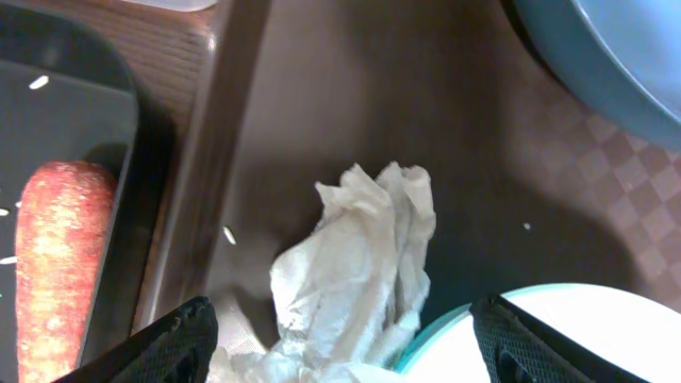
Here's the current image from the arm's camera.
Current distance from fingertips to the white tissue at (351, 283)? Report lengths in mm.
29 millimeters
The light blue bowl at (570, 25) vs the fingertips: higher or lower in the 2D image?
higher
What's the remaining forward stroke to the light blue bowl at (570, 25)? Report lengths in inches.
1.6 inches
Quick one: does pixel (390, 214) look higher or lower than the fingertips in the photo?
higher
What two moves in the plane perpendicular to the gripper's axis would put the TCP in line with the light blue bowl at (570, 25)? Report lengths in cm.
6.8 centimeters right / 7.2 centimeters up
